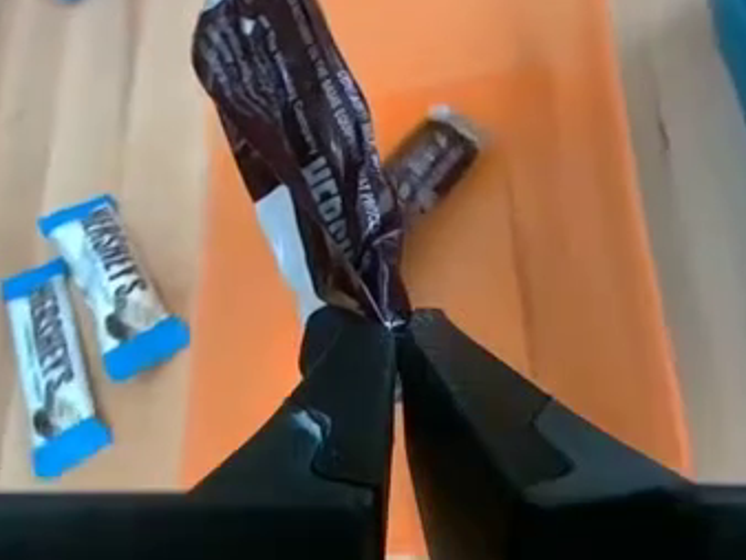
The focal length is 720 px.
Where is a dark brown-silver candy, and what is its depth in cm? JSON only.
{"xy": [310, 142], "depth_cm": 10.1}
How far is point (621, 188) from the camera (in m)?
0.243
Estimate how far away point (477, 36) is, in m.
0.272
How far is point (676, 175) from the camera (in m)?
0.241
